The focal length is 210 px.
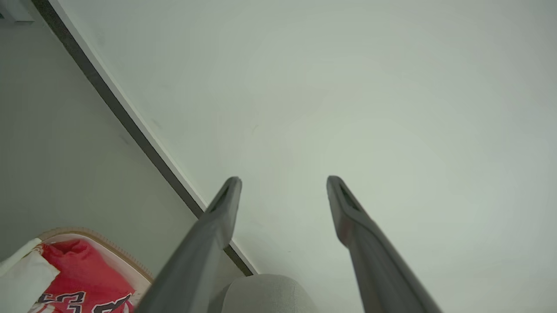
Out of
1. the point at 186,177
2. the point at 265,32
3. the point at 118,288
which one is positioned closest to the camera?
the point at 118,288

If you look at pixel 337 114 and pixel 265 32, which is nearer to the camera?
pixel 265 32

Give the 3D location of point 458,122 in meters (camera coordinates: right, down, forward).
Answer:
(0.544, -0.133, 0.621)

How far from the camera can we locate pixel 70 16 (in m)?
0.494

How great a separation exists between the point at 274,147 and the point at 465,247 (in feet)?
3.160

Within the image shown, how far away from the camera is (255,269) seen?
38.45 inches

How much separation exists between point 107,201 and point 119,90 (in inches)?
12.30

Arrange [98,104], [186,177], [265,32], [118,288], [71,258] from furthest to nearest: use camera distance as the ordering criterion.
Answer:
1. [186,177]
2. [98,104]
3. [265,32]
4. [118,288]
5. [71,258]

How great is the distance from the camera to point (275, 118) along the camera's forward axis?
628 mm

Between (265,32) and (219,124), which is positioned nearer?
(265,32)

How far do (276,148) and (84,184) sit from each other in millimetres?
505

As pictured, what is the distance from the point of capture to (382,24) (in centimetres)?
50.7

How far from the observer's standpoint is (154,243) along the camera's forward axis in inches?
24.34

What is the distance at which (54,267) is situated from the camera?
0.963 ft

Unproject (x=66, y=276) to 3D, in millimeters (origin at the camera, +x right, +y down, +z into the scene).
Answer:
(-328, 171, 307)

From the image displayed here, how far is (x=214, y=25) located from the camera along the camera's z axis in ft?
1.684

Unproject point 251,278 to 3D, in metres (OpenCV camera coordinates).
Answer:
(-0.087, 0.368, 0.684)

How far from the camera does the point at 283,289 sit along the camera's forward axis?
24.85 inches

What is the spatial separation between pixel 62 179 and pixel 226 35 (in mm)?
504

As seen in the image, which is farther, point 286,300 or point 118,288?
point 286,300

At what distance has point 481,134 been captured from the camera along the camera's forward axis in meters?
0.636

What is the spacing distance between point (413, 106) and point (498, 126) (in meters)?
0.293

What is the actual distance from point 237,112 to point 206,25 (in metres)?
0.227
